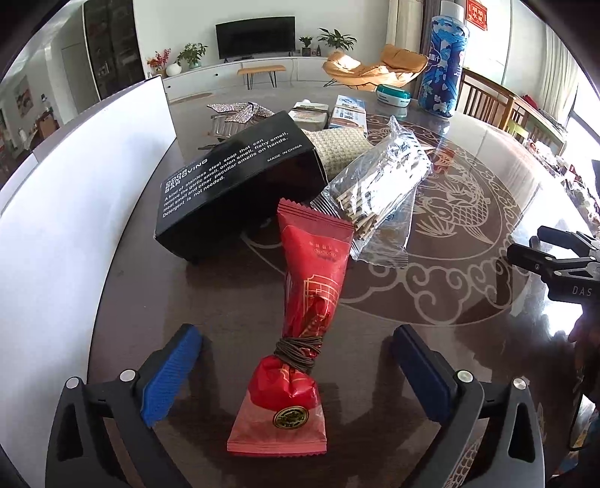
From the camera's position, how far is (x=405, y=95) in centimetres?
34.5

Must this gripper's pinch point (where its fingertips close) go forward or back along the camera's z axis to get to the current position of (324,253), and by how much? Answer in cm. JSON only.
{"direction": "back", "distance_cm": 3.0}

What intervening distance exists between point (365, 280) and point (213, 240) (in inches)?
3.86

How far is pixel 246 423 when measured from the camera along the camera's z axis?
0.078 metres

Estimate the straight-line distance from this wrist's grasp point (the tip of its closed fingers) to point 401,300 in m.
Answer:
0.068

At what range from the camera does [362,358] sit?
0.114 metres

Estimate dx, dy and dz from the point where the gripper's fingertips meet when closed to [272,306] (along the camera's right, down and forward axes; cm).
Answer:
(-1.2, -1.0, 0.2)

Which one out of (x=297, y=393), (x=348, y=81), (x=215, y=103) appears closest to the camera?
(x=297, y=393)

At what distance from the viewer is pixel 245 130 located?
0.138m

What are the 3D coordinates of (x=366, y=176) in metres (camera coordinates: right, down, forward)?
(0.047, -0.056, 0.138)

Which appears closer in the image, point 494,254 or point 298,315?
point 298,315

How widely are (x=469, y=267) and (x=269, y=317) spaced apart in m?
0.155

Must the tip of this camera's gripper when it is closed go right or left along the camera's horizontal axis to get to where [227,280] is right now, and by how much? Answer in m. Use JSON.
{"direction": "left", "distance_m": 0.041}

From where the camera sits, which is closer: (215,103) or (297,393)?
(297,393)

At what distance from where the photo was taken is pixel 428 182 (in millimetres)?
206

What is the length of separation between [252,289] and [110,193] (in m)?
0.150

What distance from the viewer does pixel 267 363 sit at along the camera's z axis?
8.9 cm

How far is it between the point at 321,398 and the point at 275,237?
10.7 cm

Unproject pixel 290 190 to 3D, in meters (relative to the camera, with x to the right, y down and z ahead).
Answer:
(-0.002, -0.040, 0.125)

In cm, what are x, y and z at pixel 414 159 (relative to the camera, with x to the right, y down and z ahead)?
(9.8, -8.4, 15.8)

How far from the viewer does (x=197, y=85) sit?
2.012m

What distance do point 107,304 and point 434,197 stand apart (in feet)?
0.977

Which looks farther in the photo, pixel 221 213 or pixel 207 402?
pixel 221 213

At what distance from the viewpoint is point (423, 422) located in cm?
9.0

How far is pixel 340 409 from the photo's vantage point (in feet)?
0.325

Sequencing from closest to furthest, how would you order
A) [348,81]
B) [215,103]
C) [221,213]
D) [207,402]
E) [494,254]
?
[207,402]
[221,213]
[494,254]
[215,103]
[348,81]

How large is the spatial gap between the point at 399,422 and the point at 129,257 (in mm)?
216
